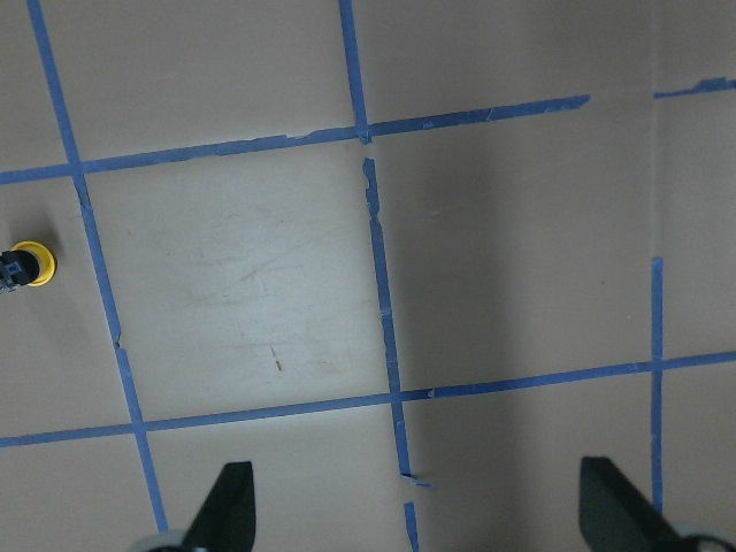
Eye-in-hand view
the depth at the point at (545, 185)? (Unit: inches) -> Roughly 17.5 inches.
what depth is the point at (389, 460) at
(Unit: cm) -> Roughly 50.2 centimetres.
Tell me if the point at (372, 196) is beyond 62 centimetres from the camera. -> No.
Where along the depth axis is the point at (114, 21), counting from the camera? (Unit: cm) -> Roughly 41.1 centimetres.
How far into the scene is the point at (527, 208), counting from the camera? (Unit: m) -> Roughly 0.449 metres.
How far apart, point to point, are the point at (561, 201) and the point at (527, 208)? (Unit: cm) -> Roughly 2.9 centimetres.
